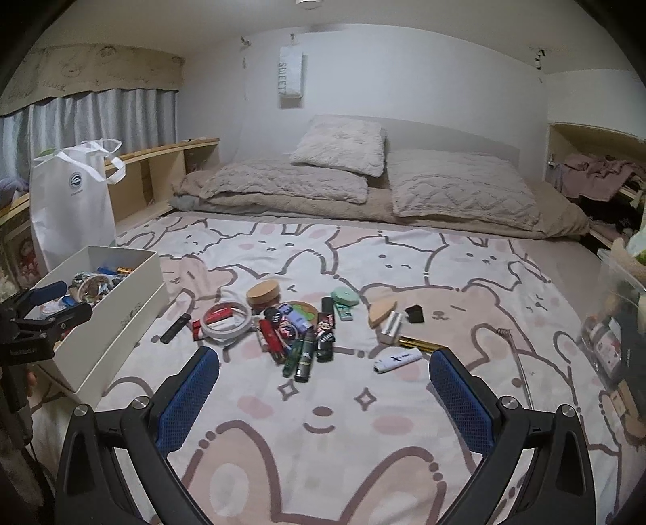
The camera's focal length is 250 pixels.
In camera coordinates, the white wall at [424, 81] has a depth of 89.4 centimetres.
Between the point at [205, 114] and the lighter at [398, 360], the one lying at greater depth is the point at [205, 114].
Along the camera's viewing axis, the point at [398, 257] is 62.7 centimetres out.
The actual distance between the lighter at [398, 360] and the white wall at [424, 81] is close to 130.6 centimetres.
